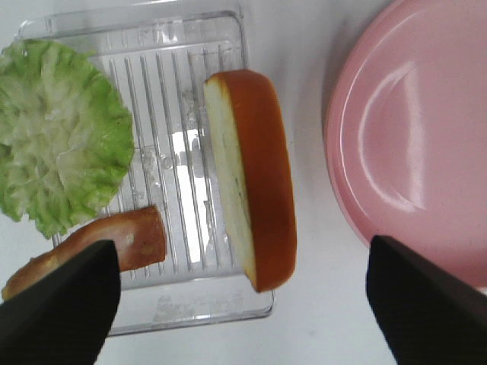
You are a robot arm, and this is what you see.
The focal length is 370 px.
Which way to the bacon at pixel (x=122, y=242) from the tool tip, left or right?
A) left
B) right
A
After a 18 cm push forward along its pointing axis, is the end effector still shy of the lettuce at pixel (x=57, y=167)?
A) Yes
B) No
B
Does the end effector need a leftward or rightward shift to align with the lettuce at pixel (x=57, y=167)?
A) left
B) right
A
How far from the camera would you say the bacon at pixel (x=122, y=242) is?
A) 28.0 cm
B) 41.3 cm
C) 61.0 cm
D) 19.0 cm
A
